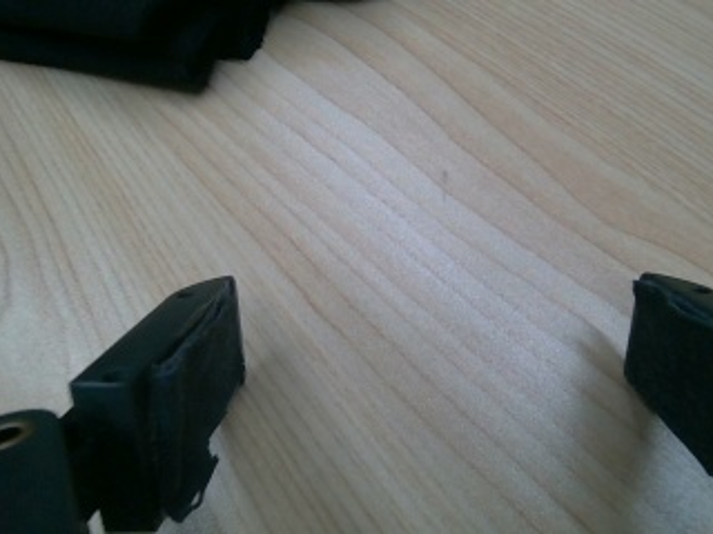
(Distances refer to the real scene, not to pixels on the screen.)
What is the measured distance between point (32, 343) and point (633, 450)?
128 mm

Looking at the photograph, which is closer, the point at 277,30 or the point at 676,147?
the point at 676,147

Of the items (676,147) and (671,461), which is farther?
(676,147)

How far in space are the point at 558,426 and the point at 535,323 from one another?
0.073ft

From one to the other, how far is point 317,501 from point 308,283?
4.6 centimetres

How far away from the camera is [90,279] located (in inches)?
4.60

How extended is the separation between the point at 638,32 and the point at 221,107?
134 millimetres

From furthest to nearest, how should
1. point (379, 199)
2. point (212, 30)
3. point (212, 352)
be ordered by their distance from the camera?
point (212, 30) > point (379, 199) > point (212, 352)

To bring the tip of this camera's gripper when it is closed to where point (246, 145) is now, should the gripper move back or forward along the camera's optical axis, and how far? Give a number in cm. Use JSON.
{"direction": "forward", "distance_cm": 2.3}

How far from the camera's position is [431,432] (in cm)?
9.6

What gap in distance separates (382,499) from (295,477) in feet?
0.056

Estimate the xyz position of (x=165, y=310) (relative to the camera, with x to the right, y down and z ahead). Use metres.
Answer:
(-0.028, 0.006, 0.073)

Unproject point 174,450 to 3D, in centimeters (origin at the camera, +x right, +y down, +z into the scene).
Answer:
(-2.3, 2.3, 6.2)

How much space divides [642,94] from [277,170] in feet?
0.357

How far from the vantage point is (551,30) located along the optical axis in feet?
0.498

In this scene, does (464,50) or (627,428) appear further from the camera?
(464,50)

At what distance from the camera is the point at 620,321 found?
0.105 meters

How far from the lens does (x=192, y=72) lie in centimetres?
14.2

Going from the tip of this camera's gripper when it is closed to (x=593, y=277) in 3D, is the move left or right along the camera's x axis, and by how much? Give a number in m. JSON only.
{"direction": "right", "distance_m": 0.039}

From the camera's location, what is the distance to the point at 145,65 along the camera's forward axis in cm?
14.3

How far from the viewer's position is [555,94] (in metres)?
0.138

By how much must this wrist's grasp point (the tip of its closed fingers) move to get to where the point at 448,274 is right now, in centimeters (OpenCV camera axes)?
(0.5, -0.5, 0.1)

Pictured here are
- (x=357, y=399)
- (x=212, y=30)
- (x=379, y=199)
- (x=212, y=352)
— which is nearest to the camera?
(x=212, y=352)

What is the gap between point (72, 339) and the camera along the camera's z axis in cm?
11.0

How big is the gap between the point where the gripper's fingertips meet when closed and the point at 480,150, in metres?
0.045

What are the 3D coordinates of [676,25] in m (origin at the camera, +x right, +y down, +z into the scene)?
(0.105, -0.079, 0.150)

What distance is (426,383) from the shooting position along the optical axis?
0.101 meters
